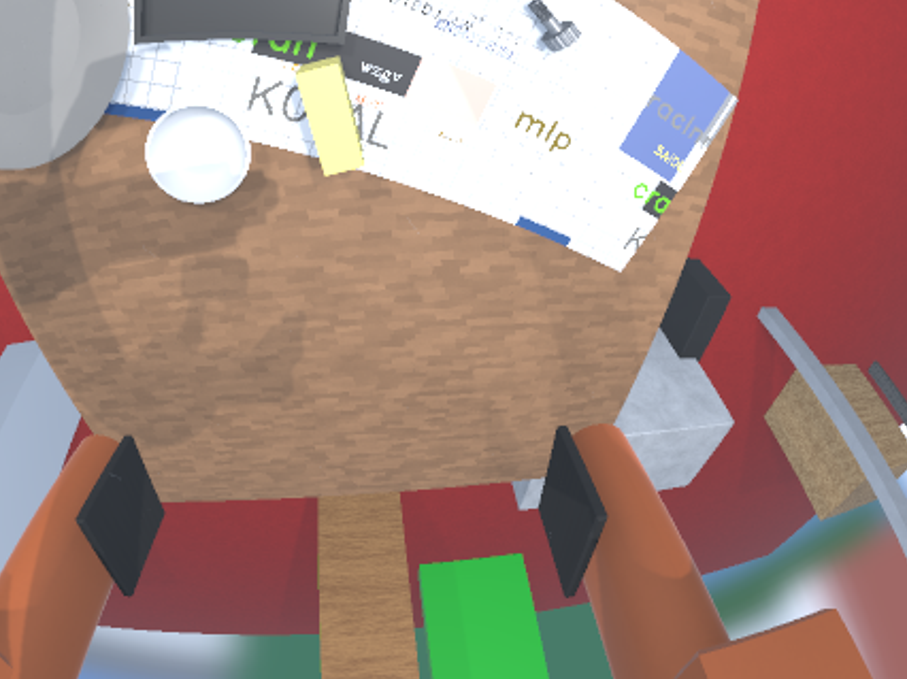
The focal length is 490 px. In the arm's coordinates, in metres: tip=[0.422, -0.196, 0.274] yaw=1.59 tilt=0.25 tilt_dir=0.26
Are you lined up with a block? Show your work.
Block: at (331, 116)
Spot straight below the gripper: (344, 95)
Error right in the image: about -0.010 m
Error up in the image: about -0.014 m
Image right, in the arm's axes = (cos(yaw), sin(yaw)) = (cos(1.59), sin(1.59)) = (-0.019, 1.000)
Image up, in the arm's axes = (-sin(yaw), cos(yaw)) = (-1.000, -0.019)
Move = error right * image right + error up * image up = -0.010 * (-0.019, 1.000) + (-0.014) * (-1.000, -0.019) = (0.014, -0.010) m
Target = tip + move = (0.422, -0.196) + (0.014, -0.010) = (0.436, -0.206) m
Distance to move = sqrt(0.014^2 + (-0.010)^2) = 0.017 m
Lined up (within 0.02 m)? 0.017 < 0.02, so yes
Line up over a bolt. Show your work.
Bolt: at (554, 30)
Spot straight below the gripper: (344, 95)
Error right in the image: about 0.151 m
Error up in the image: about 0.050 m
Image right, in the arm's axes = (cos(yaw), sin(yaw)) = (cos(1.59), sin(1.59)) = (-0.019, 1.000)
Image up, in the arm's axes = (-sin(yaw), cos(yaw)) = (-1.000, -0.019)
Move = error right * image right + error up * image up = 0.151 * (-0.019, 1.000) + 0.050 * (-1.000, -0.019) = (-0.053, 0.150) m
Target = tip + move = (0.422, -0.196) + (-0.053, 0.150) = (0.369, -0.046) m
Distance to move = sqrt((-0.053)^2 + 0.150^2) = 0.159 m
Lined up before the move (within 0.02 m)? 0.159 >= 0.02, so no
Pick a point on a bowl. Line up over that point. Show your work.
Bowl: at (199, 152)
Spot straight below the gripper: (344, 95)
Error right in the image: about -0.121 m
Error up in the image: about -0.040 m
Image right, in the arm's axes = (cos(yaw), sin(yaw)) = (cos(1.59), sin(1.59)) = (-0.019, 1.000)
Image up, in the arm's axes = (-sin(yaw), cos(yaw)) = (-1.000, -0.019)
Move = error right * image right + error up * image up = -0.121 * (-0.019, 1.000) + (-0.040) * (-1.000, -0.019) = (0.042, -0.120) m
Target = tip + move = (0.422, -0.196) + (0.042, -0.120) = (0.464, -0.316) m
Distance to move = sqrt(0.042^2 + (-0.120)^2) = 0.127 m
Lined up before the move (within 0.02 m)? 0.127 >= 0.02, so no
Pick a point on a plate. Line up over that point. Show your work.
Plate: at (30, 47)
Spot straight below the gripper: (344, 95)
Error right in the image: about -0.245 m
Error up in the image: about 0.089 m
Image right, in the arm's axes = (cos(yaw), sin(yaw)) = (cos(1.59), sin(1.59)) = (-0.019, 1.000)
Image up, in the arm's axes = (-sin(yaw), cos(yaw)) = (-1.000, -0.019)
Move = error right * image right + error up * image up = -0.245 * (-0.019, 1.000) + 0.089 * (-1.000, -0.019) = (-0.084, -0.247) m
Target = tip + move = (0.422, -0.196) + (-0.084, -0.247) = (0.338, -0.443) m
Distance to move = sqrt((-0.084)^2 + (-0.247)^2) = 0.261 m
Lined up before the move (within 0.02 m)? 0.261 >= 0.02, so no
